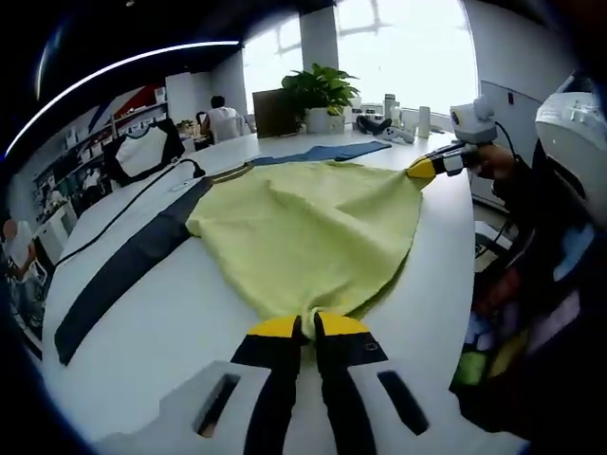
the blue strip seen at <322, 152> distance from viewpoint - 525 millimetres.
distance between the blue strip seen at <322, 152> and the potted plant seen at <318, 90> - 481 millimetres.
spatial distance pixel <189, 116> to pixel <461, 183> - 5323 millimetres.
distant one of pixel <165, 313>, the potted plant seen at <318, 90> - The potted plant seen at <318, 90>.
more distant: pixel <328, 308> or pixel <189, 116> - Pixel <189, 116>.
pixel <222, 227> z distance from camera - 233 millimetres.
